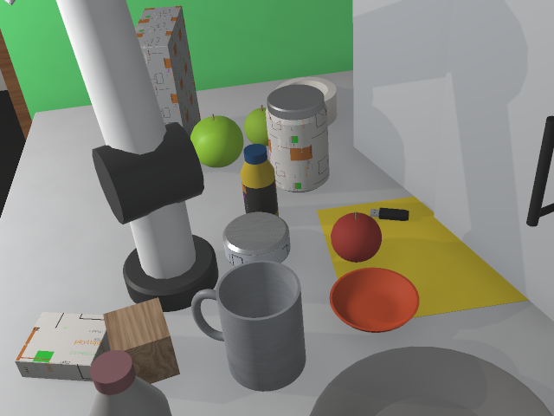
what depth is the surface at column 501, row 346 at
[meters] No need to be exact. -> 0.70
What's farther from the viewpoint: the bowl seen at column 374, row 299 or the jar seen at column 298, row 137? -> jar
How far is the block seen at column 144, row 340 to the jar seen at column 298, row 137 (meters)? No need to be exact. -> 0.36
For this image, determine the depth of the bottle seen at column 259, row 181. [meters] No need to be exact. -> 0.85
Tell me the distance from the viewpoint to the block seen at column 144, row 340. [meters] No need to be exact. -> 0.66
Need the closer of the surface at column 248, row 138 and the surface at column 363, row 273 to the camera. -> surface at column 363, row 273
What's the distance from my viewpoint to the surface at column 505, row 263 (meters)? No need to be exact. -> 0.76
In terms of depth, which comes first from the camera: the surface at column 257, row 119 or the surface at column 334, row 7? -> surface at column 257, row 119
